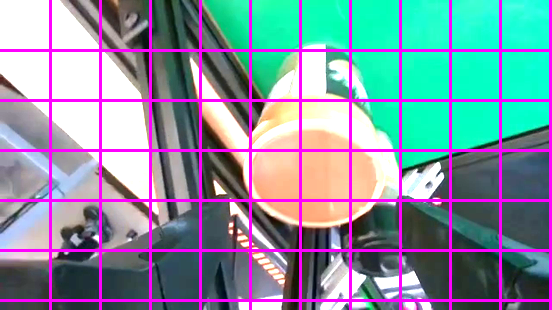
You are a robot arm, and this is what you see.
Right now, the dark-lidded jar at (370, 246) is 6.2 cm from the gripper tips.
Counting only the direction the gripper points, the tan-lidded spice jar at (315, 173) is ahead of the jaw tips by 1.2 cm.
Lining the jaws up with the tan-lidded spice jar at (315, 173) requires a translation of 0.5 cm right and 0.9 cm up.
